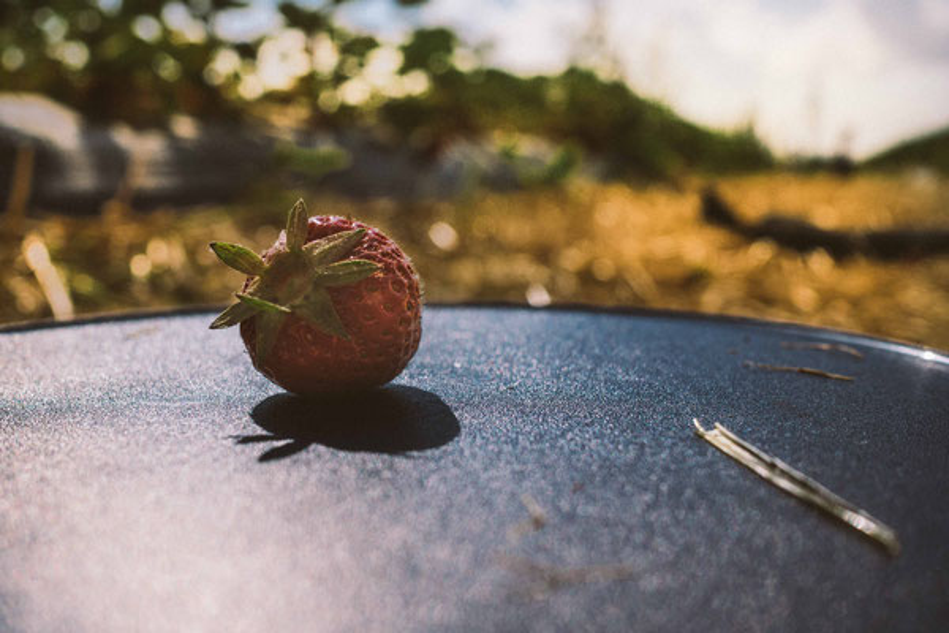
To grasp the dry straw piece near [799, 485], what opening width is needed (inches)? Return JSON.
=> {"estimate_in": 0.1}
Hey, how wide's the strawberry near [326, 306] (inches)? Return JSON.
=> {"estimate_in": 1.0}
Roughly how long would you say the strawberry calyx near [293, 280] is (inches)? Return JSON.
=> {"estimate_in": 1.0}
